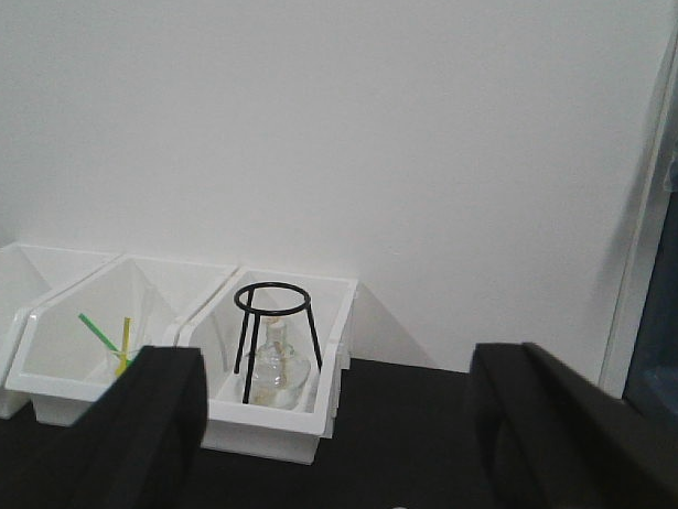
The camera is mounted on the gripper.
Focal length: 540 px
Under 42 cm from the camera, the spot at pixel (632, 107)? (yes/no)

No

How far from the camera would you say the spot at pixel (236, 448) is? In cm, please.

54.4 cm

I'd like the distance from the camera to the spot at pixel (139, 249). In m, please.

0.733 m

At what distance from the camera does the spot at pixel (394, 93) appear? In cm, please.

62.2 cm

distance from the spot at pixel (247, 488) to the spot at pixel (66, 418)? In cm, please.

20.8 cm

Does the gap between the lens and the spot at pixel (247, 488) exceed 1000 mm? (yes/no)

No

